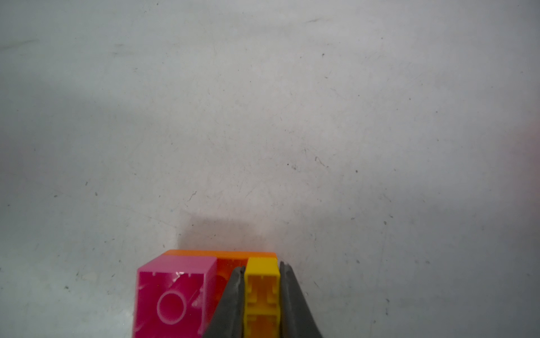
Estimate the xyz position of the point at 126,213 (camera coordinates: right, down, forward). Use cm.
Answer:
(-8.8, 2.7, 12.3)

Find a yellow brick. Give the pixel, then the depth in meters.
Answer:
[262,292], 0.074 meters

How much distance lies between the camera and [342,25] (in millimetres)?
152

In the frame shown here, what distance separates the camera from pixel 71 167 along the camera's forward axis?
0.13 metres

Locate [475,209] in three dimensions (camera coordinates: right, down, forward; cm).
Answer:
(13.6, 2.4, 12.1)

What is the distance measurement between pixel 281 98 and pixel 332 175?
2.48 inches

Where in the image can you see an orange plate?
(222, 253)

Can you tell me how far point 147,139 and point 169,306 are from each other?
10.0 cm

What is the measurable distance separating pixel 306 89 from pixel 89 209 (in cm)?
16.7

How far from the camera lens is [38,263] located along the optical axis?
118 mm

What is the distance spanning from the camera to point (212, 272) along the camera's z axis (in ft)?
0.30

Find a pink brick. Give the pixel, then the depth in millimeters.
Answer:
[172,298], 86 millimeters

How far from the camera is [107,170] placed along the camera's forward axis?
5.10 inches

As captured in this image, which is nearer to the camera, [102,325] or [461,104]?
[102,325]

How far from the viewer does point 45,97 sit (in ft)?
0.47

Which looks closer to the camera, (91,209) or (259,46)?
(91,209)

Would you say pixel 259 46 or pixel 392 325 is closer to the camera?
pixel 392 325

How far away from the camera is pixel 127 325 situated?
111mm

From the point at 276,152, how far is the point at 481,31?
0.19 meters

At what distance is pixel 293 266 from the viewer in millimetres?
117
